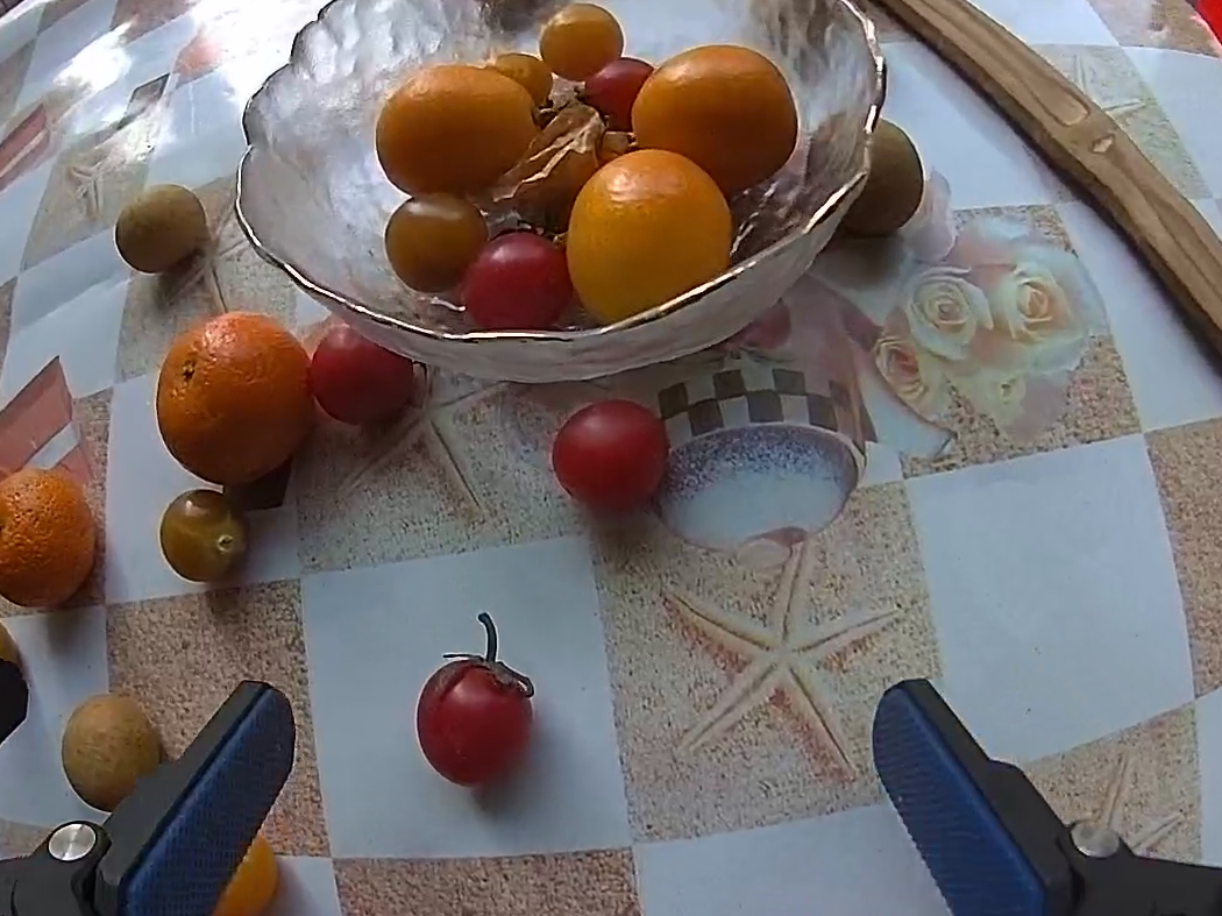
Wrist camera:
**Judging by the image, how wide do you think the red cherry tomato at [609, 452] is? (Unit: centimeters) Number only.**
2.1

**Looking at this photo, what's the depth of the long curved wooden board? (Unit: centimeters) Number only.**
14.6

